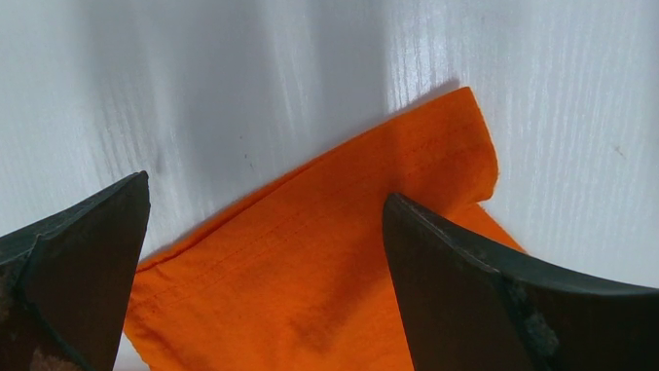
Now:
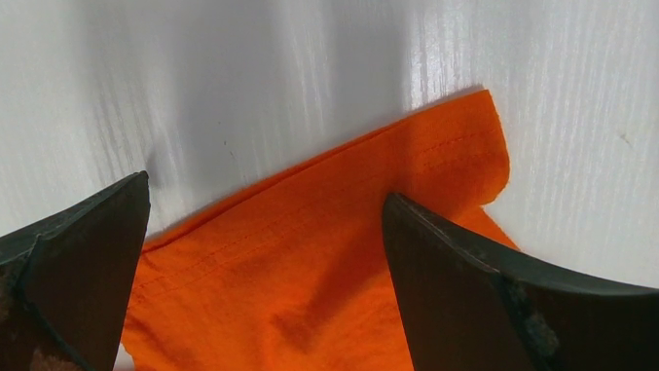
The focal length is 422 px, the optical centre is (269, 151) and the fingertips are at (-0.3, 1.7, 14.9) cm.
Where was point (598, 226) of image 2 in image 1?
[596, 232]
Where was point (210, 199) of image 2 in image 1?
[216, 207]
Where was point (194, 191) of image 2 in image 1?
[200, 198]
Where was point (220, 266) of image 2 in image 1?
[229, 272]
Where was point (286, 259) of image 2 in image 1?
[292, 261]
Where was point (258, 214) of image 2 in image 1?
[261, 220]
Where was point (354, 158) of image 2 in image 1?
[349, 158]
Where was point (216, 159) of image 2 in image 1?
[220, 163]
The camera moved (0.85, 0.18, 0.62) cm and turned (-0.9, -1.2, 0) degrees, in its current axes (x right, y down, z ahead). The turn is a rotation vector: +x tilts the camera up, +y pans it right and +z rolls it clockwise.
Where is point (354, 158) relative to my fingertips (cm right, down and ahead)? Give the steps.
Match in image 1: (349, 158)
Lens distortion: small
Corrected for the turn = (349, 158) rotated by (0.9, 1.2, 0) degrees = (358, 151)
Shift in y = 151 - 158 = -7 px, too small to triangulate
Depth ≈ 14.6 cm
Right of the camera = (x - centre x) · depth / focal length = (354 - 269) · 14.6 / 422 = 2.9 cm
Down from the camera = (y - centre y) · depth / focal length = (158 - 151) · 14.6 / 422 = 0.2 cm
From the fingertips = (right, down, depth) - fingertips = (2.9, 0.2, 14.6) - (-0.3, 1.7, 14.9) = (3.2, -1.5, -0.3) cm
Would closing now pinch that exact spot? maybe
